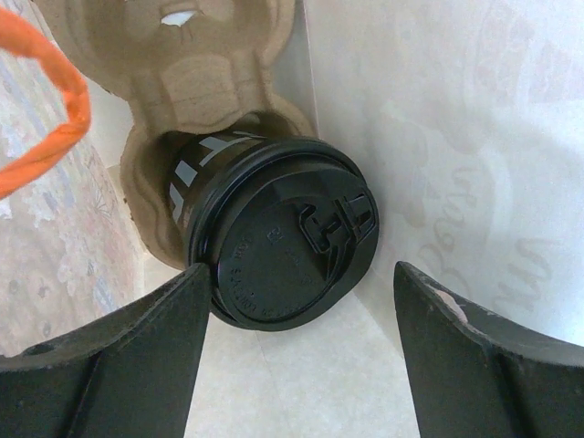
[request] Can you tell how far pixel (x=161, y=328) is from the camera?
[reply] 3.8 in
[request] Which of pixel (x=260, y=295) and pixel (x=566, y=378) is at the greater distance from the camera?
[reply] Pixel (x=260, y=295)
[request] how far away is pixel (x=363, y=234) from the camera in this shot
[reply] 7.9 in
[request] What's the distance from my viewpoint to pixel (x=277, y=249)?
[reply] 7.2 in
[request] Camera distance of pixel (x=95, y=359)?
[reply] 2.7 in
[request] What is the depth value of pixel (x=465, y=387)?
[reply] 3.2 in
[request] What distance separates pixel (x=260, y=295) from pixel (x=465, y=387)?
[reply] 4.6 in
